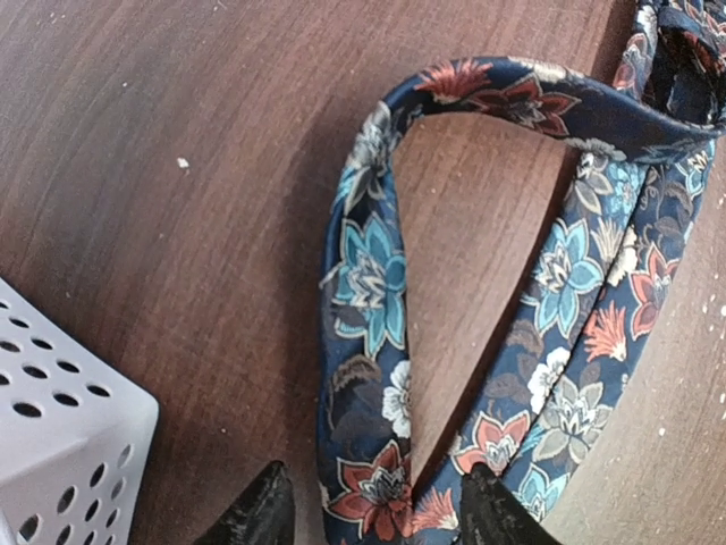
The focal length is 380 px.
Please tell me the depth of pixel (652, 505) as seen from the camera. ~4.6 in
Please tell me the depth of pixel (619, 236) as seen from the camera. ~4.7 in
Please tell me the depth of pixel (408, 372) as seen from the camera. ~4.5 in
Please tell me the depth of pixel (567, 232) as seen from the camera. ~4.6 in
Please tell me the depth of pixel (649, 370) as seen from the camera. ~4.7 in
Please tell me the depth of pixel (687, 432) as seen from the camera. ~4.6 in
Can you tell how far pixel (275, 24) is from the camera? ~4.8 in
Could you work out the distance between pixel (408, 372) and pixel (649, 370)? ~3.8 in
